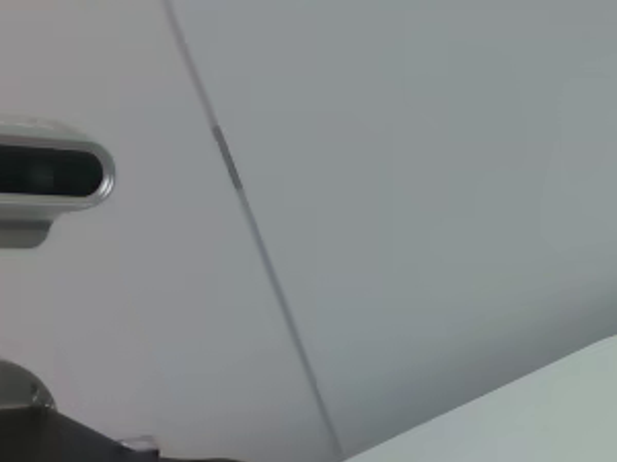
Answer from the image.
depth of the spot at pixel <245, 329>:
84.6 centimetres
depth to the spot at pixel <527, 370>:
89.1 centimetres
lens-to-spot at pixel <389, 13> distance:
82.3 centimetres
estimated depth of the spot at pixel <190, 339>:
84.0 centimetres
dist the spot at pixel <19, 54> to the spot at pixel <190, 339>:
21.0 centimetres
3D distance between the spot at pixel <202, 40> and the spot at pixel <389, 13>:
12.3 centimetres
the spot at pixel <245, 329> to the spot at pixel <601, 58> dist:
31.1 centimetres
